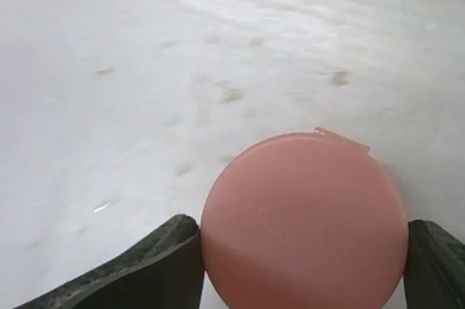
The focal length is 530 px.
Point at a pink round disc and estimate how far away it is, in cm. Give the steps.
Location: (304, 218)
Edges: (203, 251), (406, 222)
Apparent size = sqrt((406 - 203)**2 + (251 - 222)**2) = 205 px
True size ~ 5.1 cm
Depth = focal length * true size / apparent size = 530 * 5.1 / 205 = 13.2 cm
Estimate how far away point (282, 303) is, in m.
0.131
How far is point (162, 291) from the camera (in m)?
0.104
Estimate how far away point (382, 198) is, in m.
0.131
